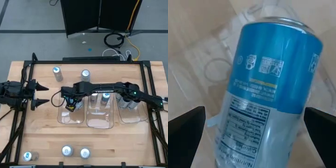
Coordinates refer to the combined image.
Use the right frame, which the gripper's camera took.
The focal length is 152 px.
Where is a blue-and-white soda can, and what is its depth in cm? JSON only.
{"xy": [273, 79], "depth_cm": 8.8}
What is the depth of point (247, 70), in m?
0.09
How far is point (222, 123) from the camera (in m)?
0.10
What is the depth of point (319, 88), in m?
0.16
